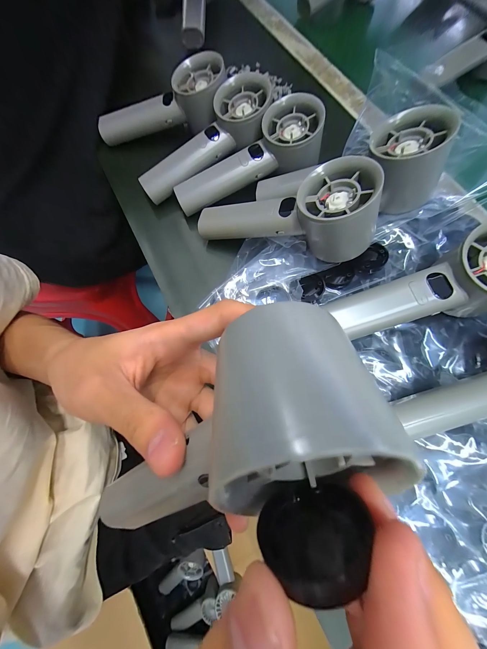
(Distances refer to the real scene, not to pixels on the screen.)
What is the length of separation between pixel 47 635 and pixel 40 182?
0.533 m

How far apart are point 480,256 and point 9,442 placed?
40.7 cm

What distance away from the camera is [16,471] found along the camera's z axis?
216mm

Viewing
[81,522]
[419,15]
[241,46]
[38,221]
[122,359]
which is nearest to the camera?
[122,359]

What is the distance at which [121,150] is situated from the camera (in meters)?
0.292

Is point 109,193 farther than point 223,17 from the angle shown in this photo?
No

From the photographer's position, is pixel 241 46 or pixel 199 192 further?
pixel 241 46

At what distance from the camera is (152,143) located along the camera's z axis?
289 millimetres

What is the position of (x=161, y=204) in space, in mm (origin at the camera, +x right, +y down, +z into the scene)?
(-91, -134, 258)

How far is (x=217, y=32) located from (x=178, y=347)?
24.39 inches

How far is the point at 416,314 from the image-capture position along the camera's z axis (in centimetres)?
17.3

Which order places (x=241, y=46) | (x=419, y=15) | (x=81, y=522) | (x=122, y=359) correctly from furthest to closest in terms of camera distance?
(x=419, y=15)
(x=241, y=46)
(x=81, y=522)
(x=122, y=359)

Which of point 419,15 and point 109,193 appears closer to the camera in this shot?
point 109,193

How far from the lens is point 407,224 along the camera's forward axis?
8.51 inches

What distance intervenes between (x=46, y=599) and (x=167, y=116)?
0.547 m

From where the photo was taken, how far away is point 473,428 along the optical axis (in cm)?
17.3

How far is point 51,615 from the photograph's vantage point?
24.9 centimetres

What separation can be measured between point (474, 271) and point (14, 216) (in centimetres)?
53.3

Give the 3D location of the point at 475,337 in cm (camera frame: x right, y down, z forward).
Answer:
(19.3, 1.1, 19.2)

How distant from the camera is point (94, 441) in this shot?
28.3 centimetres

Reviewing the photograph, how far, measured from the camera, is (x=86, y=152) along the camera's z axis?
27.9 centimetres

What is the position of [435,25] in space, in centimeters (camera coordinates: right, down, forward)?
(41.3, -64.3, 49.7)

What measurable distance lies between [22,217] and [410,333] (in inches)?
19.95
